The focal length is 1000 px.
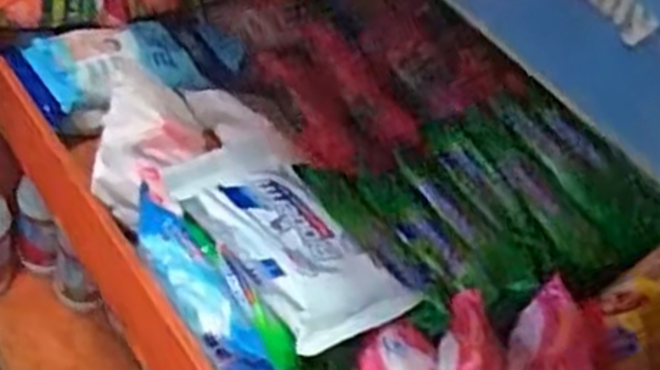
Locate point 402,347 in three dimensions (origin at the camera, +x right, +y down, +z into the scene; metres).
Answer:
(0.028, 0.065, 0.413)

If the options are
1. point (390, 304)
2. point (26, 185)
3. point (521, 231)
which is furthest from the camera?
point (26, 185)

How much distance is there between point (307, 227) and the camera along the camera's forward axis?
425 millimetres

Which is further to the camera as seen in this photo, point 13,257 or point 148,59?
point 13,257

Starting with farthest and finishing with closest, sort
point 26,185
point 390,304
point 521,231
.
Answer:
point 26,185
point 521,231
point 390,304

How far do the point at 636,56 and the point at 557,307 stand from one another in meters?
0.26

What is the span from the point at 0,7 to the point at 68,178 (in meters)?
0.09

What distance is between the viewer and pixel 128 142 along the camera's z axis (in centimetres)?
48.4

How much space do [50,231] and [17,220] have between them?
0.03 m

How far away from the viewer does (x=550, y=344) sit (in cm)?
42.9

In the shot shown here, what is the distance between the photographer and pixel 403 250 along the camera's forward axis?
0.45m

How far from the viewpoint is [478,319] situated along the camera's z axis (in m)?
0.42

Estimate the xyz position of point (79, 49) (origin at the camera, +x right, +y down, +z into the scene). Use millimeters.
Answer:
(-130, -71, 511)

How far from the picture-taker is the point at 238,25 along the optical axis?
54.5 centimetres

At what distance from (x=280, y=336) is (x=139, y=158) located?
126 millimetres

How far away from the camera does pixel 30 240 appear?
0.74 metres

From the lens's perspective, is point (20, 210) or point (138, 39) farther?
point (20, 210)

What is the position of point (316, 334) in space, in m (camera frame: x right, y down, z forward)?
(-0.006, 0.058, 0.397)

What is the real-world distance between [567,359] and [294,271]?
0.381 feet

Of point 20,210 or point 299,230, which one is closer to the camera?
point 299,230

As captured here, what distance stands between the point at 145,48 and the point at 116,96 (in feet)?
0.11

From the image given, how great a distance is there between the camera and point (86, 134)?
508mm

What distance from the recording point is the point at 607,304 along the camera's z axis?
452 mm
